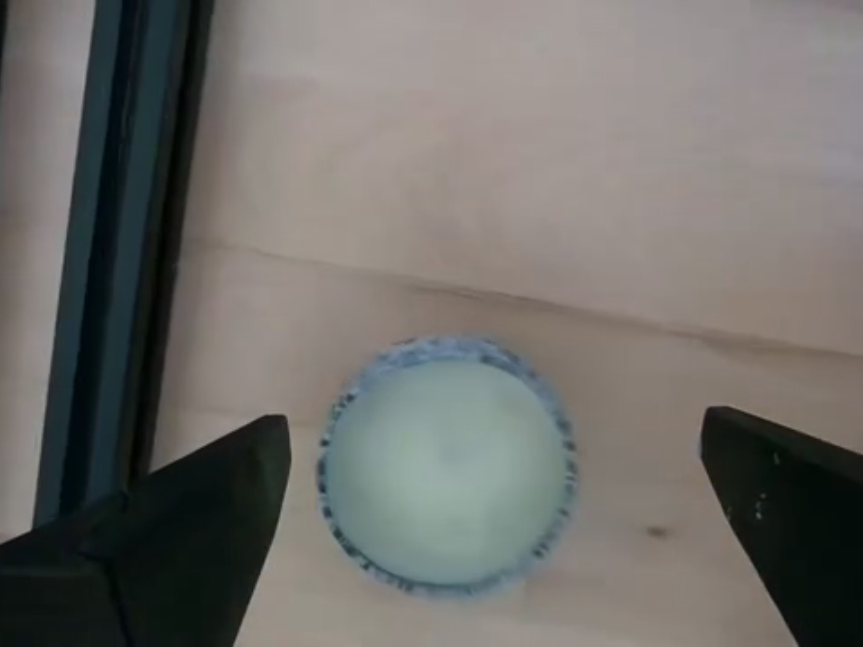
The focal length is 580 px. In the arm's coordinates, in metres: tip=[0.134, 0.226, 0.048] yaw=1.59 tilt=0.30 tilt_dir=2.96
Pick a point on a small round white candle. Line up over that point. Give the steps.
Small round white candle: pixel (443, 462)
Spot straight below the gripper: (475, 405)
Gap right in the image ≈ -0.007 m
Gap up in the image ≈ -0.013 m
Image right, in the arm's axes = (cos(yaw), sin(yaw)) = (cos(1.59), sin(1.59)) = (-0.019, 1.000)
Image up, in the arm's axes = (-sin(yaw), cos(yaw)) = (-1.000, -0.019)
Move = gap right × image right + gap up × image up = -0.007 × (-0.019, 1.000) + (-0.013) × (-1.000, -0.019) = (0.013, -0.007) m
Goal = tip + move = (0.134, 0.226) + (0.013, -0.007) = (0.147, 0.219) m
Distance to move = √(0.013² + (-0.007)²) = 0.015 m
Lined up already (within 0.02 m)? 0.015 < 0.02, so yes
